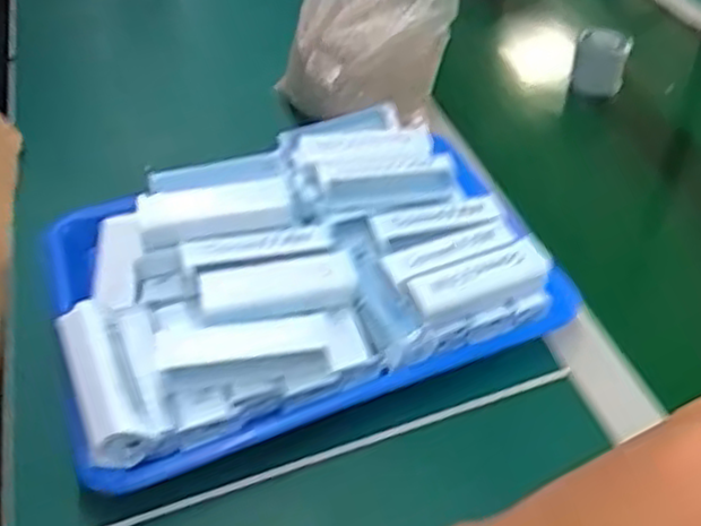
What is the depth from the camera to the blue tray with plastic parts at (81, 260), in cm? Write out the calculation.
Edge pixels: (73, 465), (569, 276)
True size parallel to the image plane ≈ 38.3 cm
Size in pixels = √((569 − 73)² + (465 − 276)²) = 531 px
Focal length ≈ 780 px
Depth = focal length × true size ÷ size in pixels = 780 × 38.3 ÷ 531 = 56.3 cm
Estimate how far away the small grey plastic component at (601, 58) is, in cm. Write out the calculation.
Edge pixels: (608, 28), (589, 97)
True size parallel to the image plane ≈ 7.9 cm
Size in pixels = √((608 − 589)² + (97 − 28)²) = 72 px
Depth = focal length × true size ÷ size in pixels = 780 × 7.9 ÷ 72 = 85.6 cm
